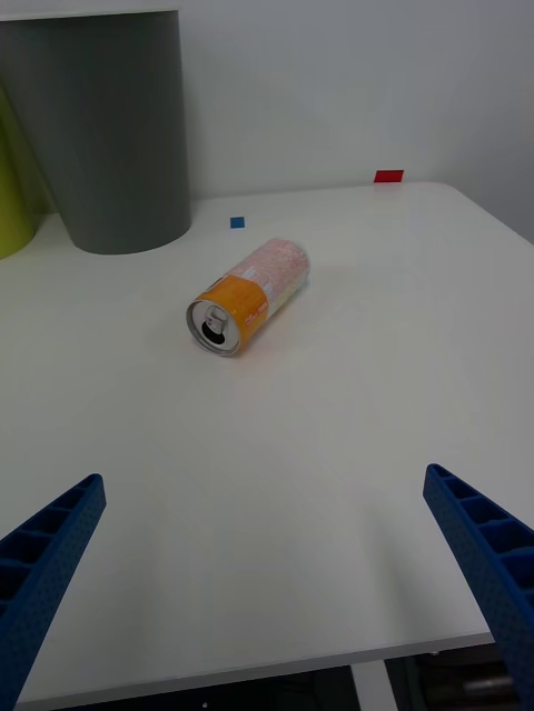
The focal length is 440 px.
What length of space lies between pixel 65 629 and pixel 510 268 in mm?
486

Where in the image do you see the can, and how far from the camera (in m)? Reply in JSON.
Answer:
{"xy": [247, 294], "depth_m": 0.350}

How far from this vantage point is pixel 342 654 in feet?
0.628

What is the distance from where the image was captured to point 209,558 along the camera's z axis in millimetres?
228

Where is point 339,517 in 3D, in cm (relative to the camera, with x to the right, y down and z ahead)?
(4.3, 8.8, 24.3)

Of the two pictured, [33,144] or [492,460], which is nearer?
[492,460]

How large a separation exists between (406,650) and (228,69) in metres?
0.632

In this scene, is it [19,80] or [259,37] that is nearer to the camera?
[19,80]

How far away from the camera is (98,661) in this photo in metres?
0.193

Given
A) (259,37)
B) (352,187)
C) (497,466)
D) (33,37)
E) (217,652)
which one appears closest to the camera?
(217,652)

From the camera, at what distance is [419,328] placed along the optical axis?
1.241ft

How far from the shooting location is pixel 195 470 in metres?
0.273

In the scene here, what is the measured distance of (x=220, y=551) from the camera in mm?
231

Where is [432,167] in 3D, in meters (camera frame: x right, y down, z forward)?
(0.259, -0.293, 0.662)

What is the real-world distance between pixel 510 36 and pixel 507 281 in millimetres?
372

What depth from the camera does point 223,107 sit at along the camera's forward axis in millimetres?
585

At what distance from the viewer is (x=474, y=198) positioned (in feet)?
2.288

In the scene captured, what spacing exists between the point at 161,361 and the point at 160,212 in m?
0.231
